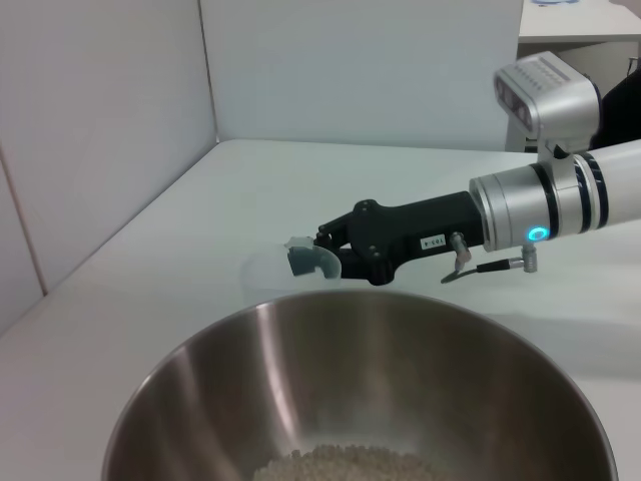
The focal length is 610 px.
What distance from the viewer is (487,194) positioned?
42.5cm

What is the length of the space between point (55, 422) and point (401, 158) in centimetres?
52.3

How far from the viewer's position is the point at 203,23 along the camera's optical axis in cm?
81.6

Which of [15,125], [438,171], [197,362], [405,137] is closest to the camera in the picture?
[197,362]

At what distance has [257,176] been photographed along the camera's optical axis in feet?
2.52

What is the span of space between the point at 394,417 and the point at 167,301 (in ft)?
0.80

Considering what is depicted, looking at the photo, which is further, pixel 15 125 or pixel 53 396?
pixel 15 125

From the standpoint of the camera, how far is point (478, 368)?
34.8 centimetres

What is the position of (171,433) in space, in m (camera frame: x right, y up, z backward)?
(-0.074, -0.100, -0.321)

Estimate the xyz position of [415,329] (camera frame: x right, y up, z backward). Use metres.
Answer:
(0.061, -0.052, -0.369)

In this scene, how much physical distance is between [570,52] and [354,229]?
1.43m

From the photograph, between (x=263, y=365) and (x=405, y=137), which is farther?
(x=405, y=137)

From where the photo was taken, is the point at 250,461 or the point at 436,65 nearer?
the point at 250,461

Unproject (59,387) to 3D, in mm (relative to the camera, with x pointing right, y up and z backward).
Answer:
(-185, -105, -449)

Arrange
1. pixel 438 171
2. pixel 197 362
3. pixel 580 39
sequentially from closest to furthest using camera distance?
pixel 197 362
pixel 438 171
pixel 580 39

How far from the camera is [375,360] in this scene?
0.38 m

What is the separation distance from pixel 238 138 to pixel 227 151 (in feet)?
0.17

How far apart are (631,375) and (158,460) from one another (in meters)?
0.32

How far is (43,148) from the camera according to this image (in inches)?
21.10

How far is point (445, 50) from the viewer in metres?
0.76

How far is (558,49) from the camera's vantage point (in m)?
1.63

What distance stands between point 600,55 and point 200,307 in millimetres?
1499

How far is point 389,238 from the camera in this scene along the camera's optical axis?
1.455 ft
